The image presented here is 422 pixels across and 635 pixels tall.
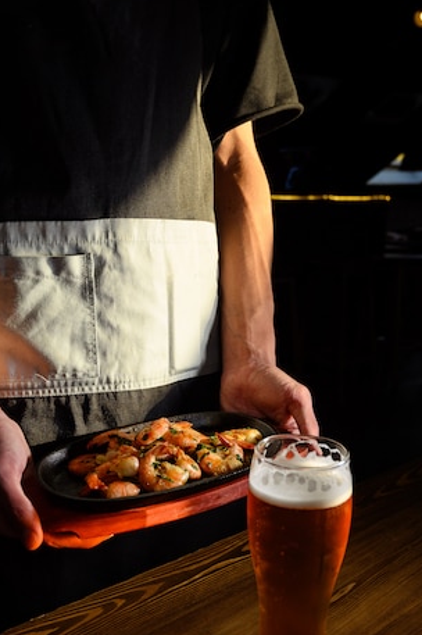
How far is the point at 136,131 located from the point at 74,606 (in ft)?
2.80

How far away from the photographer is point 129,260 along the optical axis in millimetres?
1268

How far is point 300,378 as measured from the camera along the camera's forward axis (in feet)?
18.7

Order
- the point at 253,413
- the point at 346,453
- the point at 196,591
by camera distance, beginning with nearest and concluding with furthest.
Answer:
the point at 346,453, the point at 196,591, the point at 253,413

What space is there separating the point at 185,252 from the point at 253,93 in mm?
410

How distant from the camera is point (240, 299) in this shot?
4.87ft

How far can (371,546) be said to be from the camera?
1.00 metres

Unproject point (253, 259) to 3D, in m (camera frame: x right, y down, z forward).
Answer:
(0.10, -0.13, 1.52)

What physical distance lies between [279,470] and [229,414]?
62 centimetres

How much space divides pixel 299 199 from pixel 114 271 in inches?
185

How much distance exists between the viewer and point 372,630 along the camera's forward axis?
802 mm

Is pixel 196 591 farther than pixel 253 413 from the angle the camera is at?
No

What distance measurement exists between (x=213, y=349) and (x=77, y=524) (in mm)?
621

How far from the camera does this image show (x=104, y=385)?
1.28m

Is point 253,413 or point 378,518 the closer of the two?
point 378,518

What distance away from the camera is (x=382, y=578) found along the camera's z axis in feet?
3.01

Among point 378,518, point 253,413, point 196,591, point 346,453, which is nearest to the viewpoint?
point 346,453

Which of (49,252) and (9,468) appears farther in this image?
(49,252)

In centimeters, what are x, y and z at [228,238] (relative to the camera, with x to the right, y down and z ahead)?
(4, -18, 155)

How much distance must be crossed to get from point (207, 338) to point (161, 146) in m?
0.41

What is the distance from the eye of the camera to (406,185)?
13373mm

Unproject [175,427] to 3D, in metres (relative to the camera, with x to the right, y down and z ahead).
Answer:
(-0.06, 0.20, 1.22)

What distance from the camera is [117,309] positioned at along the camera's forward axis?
127 cm
